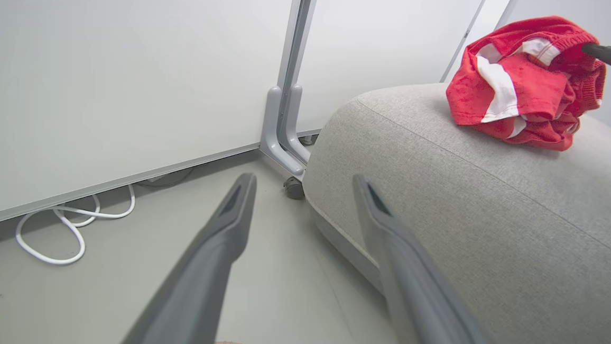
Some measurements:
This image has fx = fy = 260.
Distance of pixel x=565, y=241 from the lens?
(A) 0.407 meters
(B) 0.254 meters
B

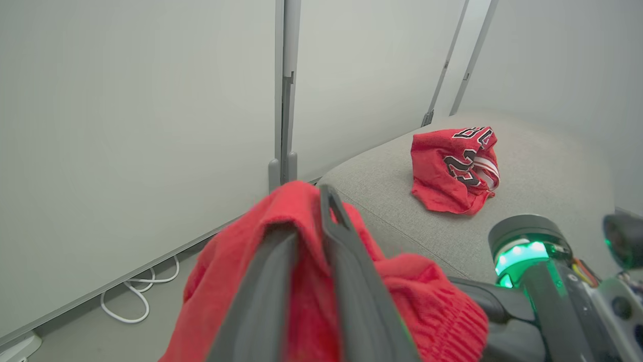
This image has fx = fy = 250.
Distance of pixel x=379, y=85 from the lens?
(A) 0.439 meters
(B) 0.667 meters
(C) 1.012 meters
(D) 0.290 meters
C

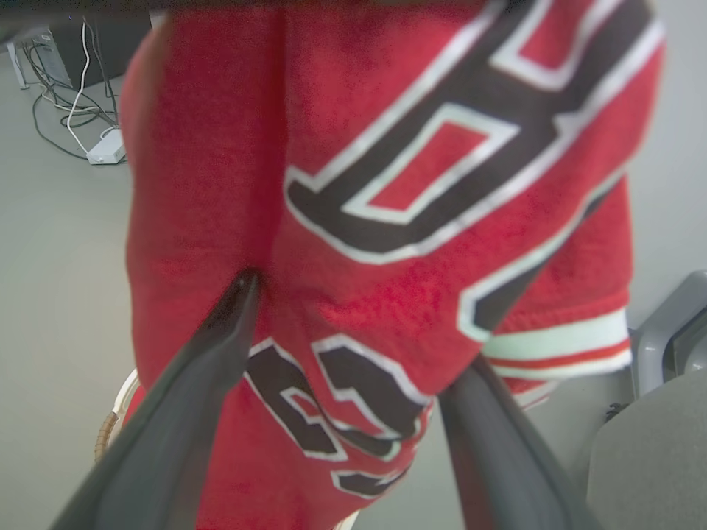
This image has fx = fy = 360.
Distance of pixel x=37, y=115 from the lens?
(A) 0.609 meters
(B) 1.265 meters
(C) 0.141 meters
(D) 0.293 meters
B

